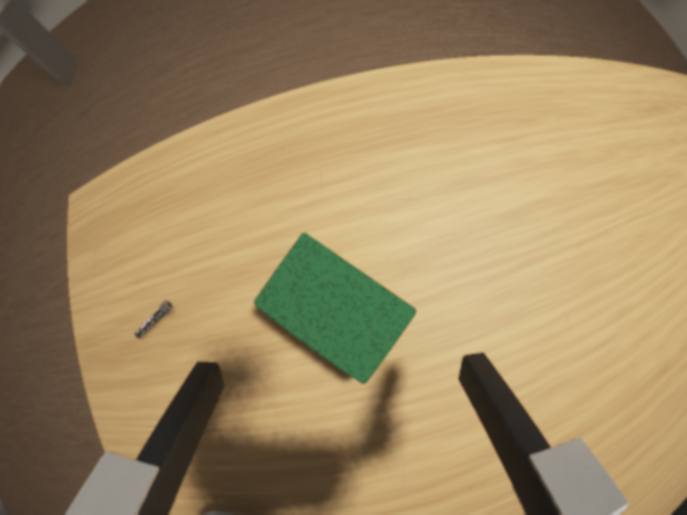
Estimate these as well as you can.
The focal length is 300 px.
Query: Estimate depth: point [108, 263]. Use metres. Just the number.
Result: 0.240
Query: Estimate depth: the sponge seen at [334, 308]. Use metres. Just the number.
Result: 0.183
Query: Estimate depth: point [480, 175]. Use metres. Just the number.
Result: 0.231
Query: Estimate depth: point [265, 6]. Use metres. Just the number.
Result: 1.435
